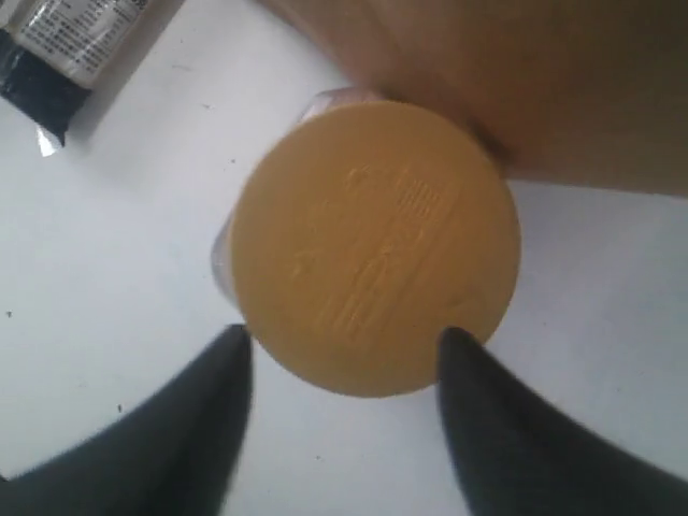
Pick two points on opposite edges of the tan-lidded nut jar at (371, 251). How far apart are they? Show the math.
Real size ≈ 8.4 cm
Endpoints: (273, 358), (474, 141)
Apparent size = √((474 - 273)² + (358 - 141)²) = 296 px
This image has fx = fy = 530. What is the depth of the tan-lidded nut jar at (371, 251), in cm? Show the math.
Depth = focal length × real size / apparent size = 530 × 8.4 / 296 = 15.0 cm
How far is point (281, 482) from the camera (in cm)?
32.0
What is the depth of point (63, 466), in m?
0.067
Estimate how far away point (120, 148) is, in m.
0.307
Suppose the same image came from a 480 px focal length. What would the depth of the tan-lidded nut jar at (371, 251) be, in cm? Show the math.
Depth = focal length × real size / apparent size = 480 × 8.4 / 296 = 13.6 cm
